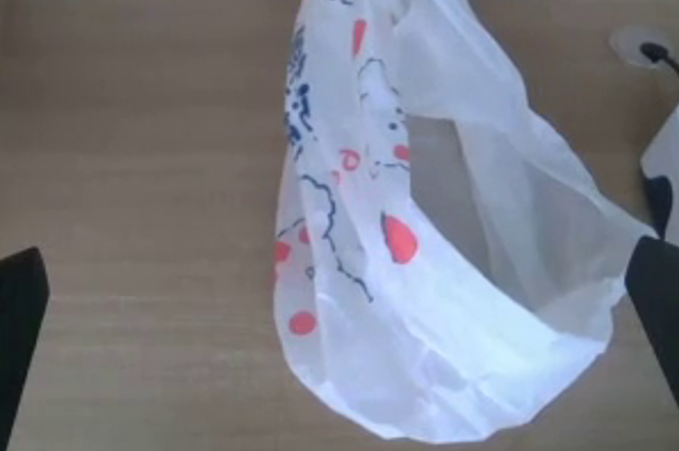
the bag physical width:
28.2 centimetres.
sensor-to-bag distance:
44.0 centimetres.
